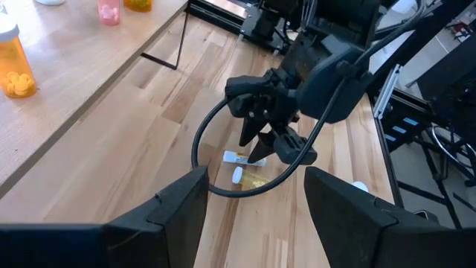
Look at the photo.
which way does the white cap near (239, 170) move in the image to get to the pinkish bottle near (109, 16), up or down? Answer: up
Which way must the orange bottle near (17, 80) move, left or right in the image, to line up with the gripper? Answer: right
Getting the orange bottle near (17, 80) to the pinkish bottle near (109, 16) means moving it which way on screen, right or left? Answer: right
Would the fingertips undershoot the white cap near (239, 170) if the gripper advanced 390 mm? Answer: no
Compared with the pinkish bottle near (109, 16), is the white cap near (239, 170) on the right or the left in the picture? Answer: right
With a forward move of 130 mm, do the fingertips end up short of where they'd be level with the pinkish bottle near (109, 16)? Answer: yes
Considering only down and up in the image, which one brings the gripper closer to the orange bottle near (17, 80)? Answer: up
